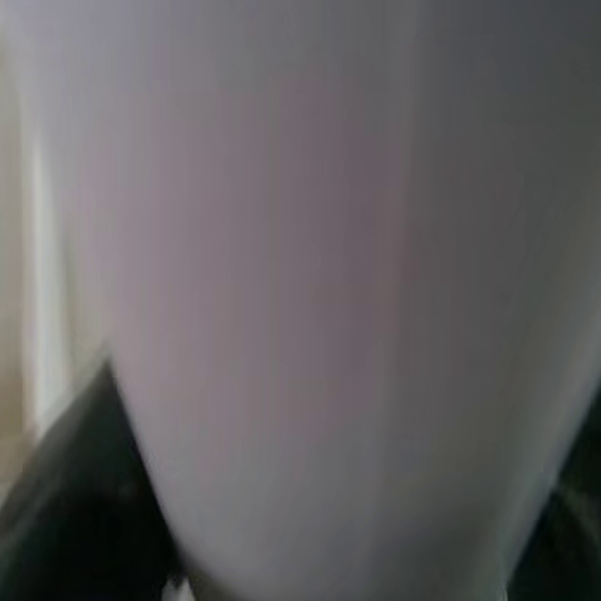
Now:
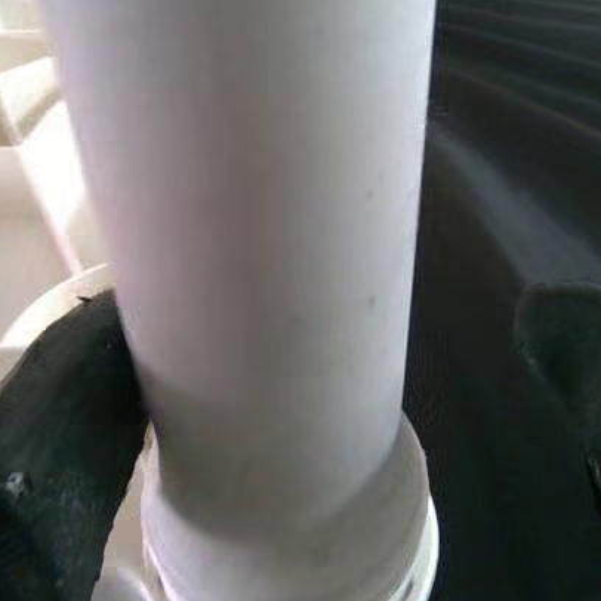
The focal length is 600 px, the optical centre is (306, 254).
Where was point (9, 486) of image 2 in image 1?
moved
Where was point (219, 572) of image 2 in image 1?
out of view
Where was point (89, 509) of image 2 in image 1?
on the gripper
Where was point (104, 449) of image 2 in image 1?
on the gripper
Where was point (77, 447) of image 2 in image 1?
on the gripper
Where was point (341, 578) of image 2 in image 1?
out of view
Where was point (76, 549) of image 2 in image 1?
on the gripper
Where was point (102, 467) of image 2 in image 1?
on the gripper
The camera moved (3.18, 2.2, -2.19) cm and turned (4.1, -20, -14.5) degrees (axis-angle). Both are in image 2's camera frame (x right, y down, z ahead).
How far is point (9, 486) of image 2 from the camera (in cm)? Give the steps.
Same point in image 1: it moved, so can't triangulate
Estimated depth ≈ 5.7 cm
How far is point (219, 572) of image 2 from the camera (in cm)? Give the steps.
Same point in image 1: out of view, so can't triangulate
Estimated depth ≈ 8.0 cm
